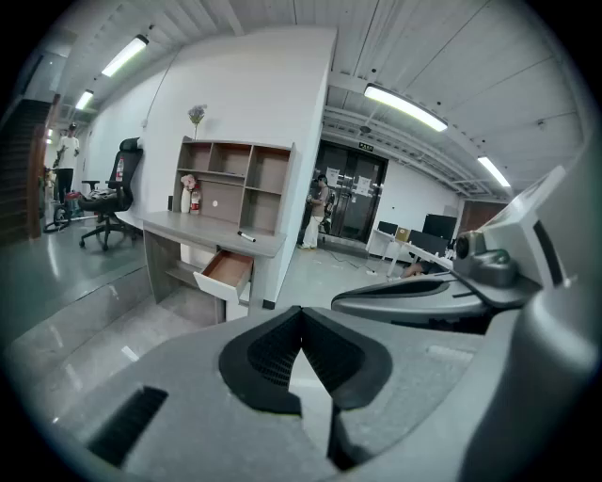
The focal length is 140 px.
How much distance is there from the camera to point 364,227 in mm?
3854

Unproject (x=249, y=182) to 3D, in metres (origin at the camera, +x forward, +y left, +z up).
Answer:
(0.893, 0.349, 0.387)

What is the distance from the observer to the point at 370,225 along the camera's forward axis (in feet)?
12.427

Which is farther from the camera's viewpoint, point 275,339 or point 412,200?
point 412,200

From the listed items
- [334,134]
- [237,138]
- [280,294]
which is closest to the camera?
[237,138]

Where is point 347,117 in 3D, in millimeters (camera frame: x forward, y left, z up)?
(2258, -927, 2453)

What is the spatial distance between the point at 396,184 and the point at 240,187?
4144 mm

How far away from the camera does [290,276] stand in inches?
74.69

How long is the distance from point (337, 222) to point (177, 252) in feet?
11.834

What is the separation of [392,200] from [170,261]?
4673mm

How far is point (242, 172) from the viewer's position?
0.954 meters

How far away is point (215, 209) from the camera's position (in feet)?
3.361

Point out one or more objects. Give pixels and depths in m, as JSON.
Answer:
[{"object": "marker", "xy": [245, 236], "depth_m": 0.744}]

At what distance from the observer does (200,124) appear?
0.860 m

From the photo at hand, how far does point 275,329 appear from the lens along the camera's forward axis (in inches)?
2.91

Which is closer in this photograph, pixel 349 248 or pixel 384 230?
pixel 384 230

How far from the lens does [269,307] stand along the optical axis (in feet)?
3.955

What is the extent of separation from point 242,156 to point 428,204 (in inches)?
197.02
